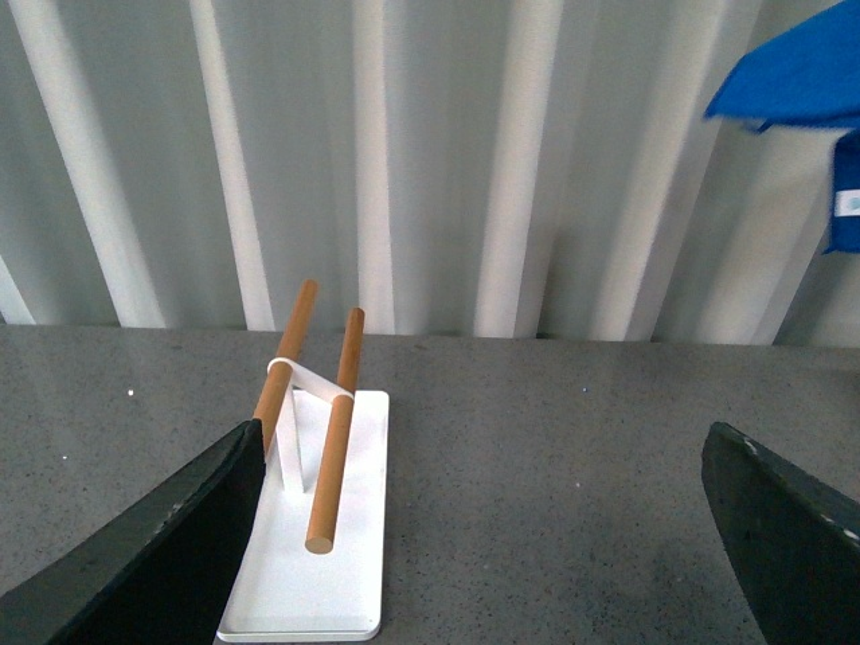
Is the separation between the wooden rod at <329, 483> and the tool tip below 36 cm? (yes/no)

yes

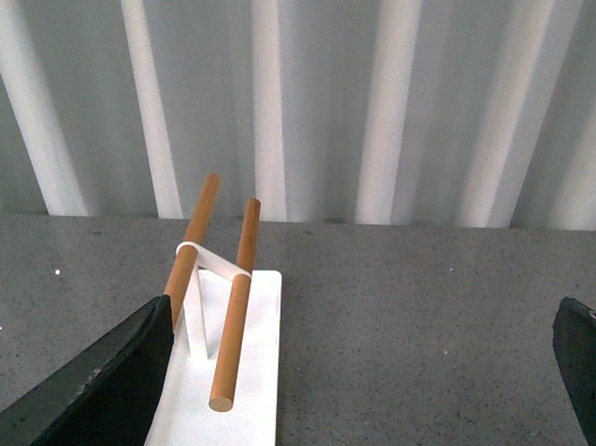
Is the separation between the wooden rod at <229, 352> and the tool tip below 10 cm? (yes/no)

no

